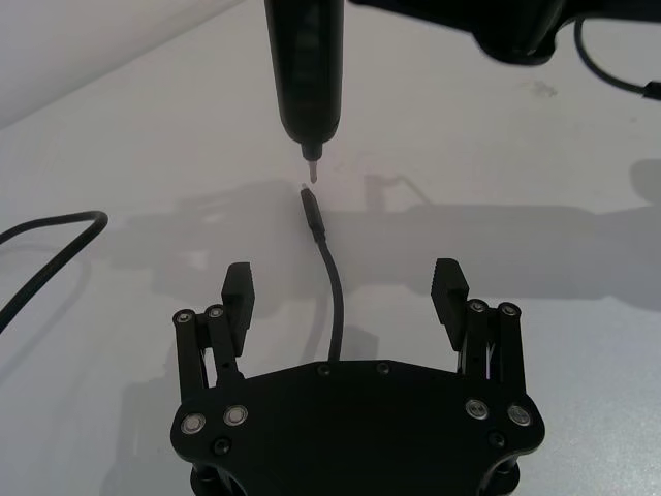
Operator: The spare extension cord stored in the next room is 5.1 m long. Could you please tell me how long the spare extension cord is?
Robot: The spare extension cord is 5.1 m long.
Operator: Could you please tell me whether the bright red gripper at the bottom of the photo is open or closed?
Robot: It's open, but black, not red.
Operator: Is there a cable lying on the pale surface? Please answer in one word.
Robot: Yes
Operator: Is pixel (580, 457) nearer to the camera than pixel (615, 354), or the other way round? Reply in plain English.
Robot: In the comparison between pixel (615, 354) and pixel (580, 457), the closer to the camera is pixel (580, 457).
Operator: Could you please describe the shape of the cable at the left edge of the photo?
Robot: It bends back on itself in a rounded hairpin loop.
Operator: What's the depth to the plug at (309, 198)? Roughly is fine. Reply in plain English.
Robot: From the lens, the plug at (309, 198) is about 263 millimeters away.
